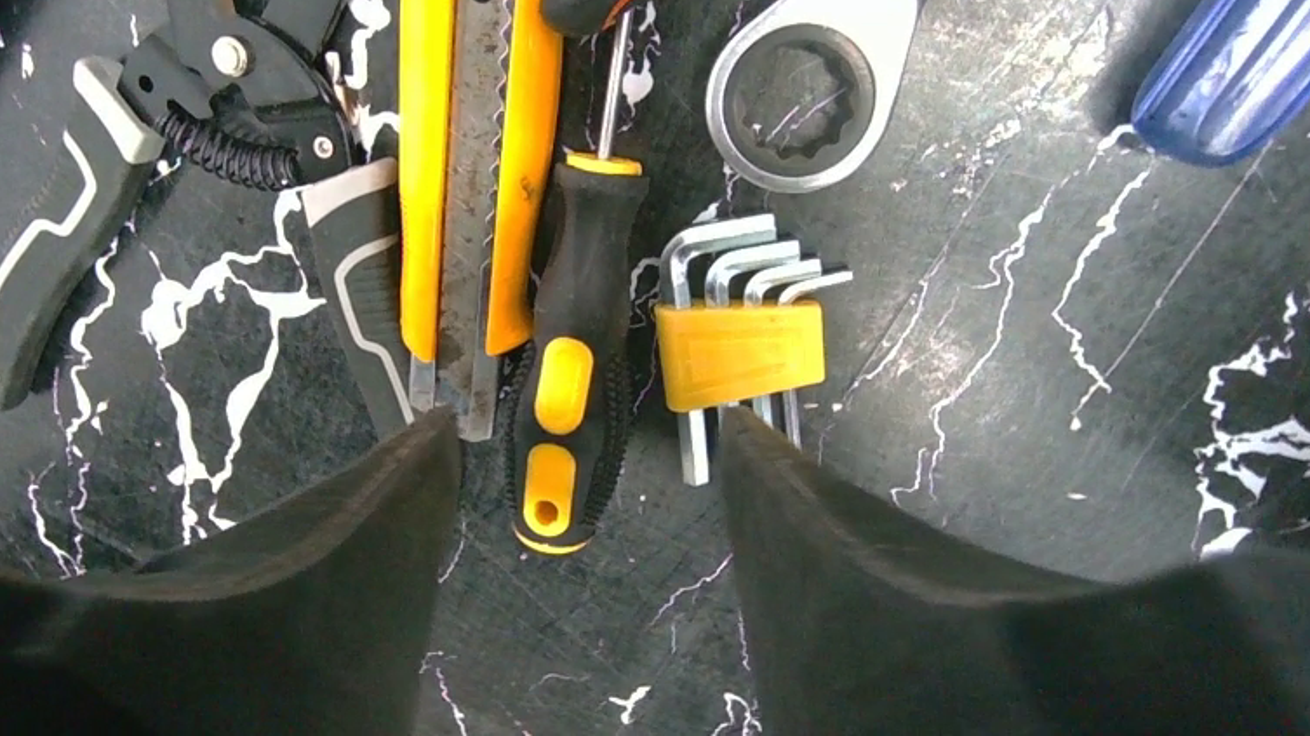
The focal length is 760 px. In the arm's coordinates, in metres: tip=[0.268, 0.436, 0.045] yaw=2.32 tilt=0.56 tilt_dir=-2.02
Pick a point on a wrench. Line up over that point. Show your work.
Wrench: pixel (848, 9)
Where the gripper would land: (586, 422)
Gap right in the image ≈ 0.042 m
Gap up in the image ≈ 0.076 m
Image right, in the arm's axes = (cos(yaw), sin(yaw)) = (cos(2.32), sin(2.32)) = (-0.681, 0.732)
Image up, in the arm's axes = (-sin(yaw), cos(yaw)) = (-0.732, -0.681)
Move = gap right × image right + gap up × image up = 0.042 × (-0.681, 0.732) + 0.076 × (-0.732, -0.681) = (-0.084, -0.021) m
New position = tip + move = (0.268, 0.436) + (-0.084, -0.021) = (0.184, 0.415) m
Length of the move = √((-0.084)² + (-0.021)²) = 0.087 m
Lined up before the move (within 0.02 m)? 0.087 ≥ 0.02, so no
